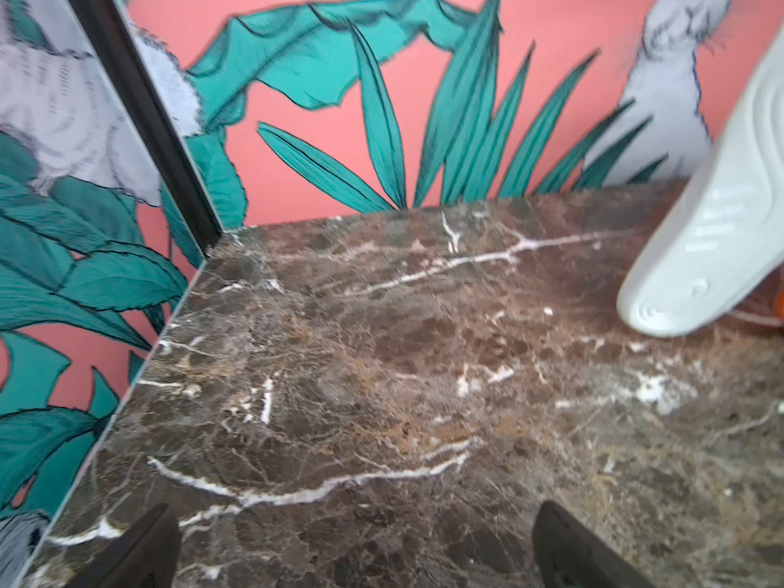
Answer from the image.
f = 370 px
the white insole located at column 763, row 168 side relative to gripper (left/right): right
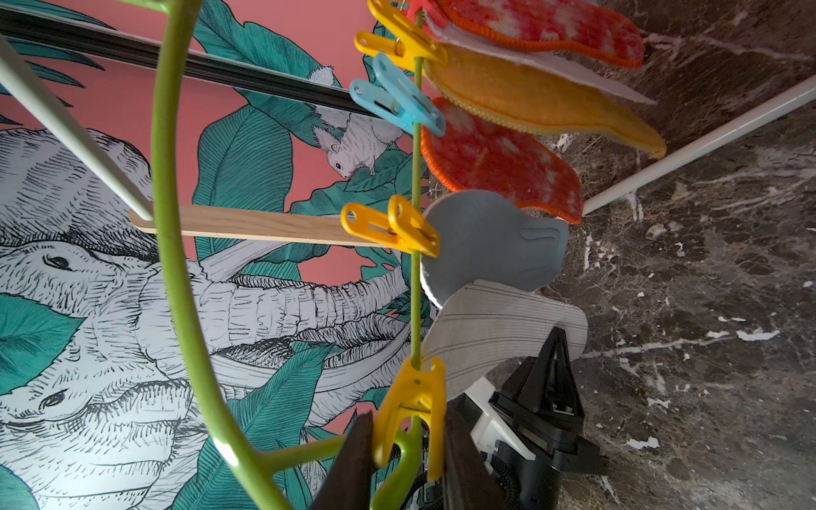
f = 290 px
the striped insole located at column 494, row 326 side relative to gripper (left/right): right
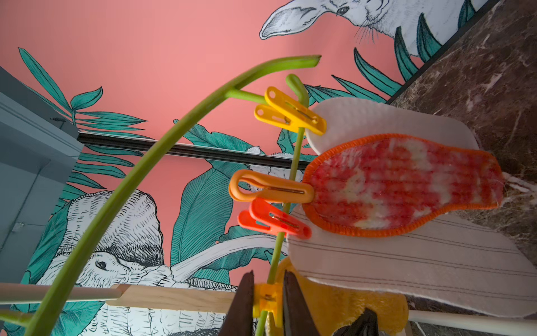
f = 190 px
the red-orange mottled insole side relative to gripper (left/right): right
